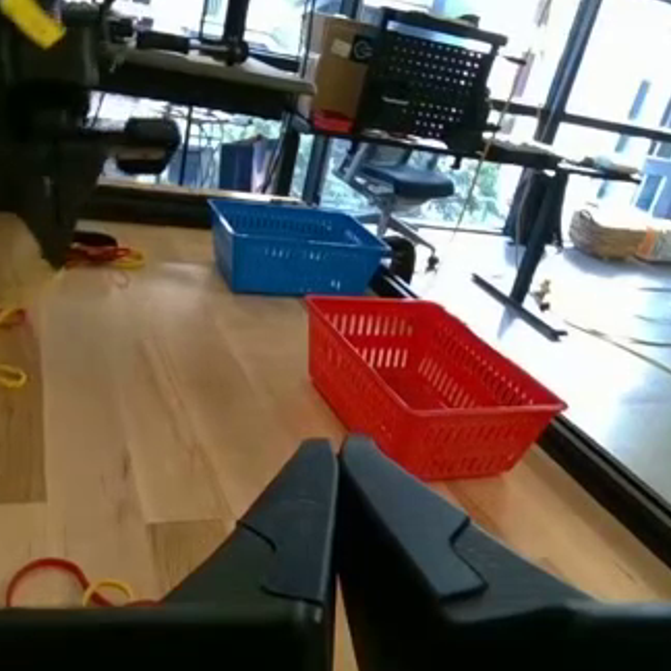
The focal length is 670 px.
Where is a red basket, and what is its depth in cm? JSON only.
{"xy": [419, 384], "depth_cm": 50.1}
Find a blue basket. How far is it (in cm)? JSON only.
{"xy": [290, 249], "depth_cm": 58.7}
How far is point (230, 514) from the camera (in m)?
0.337
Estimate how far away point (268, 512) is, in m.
0.076
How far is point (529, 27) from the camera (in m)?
3.882
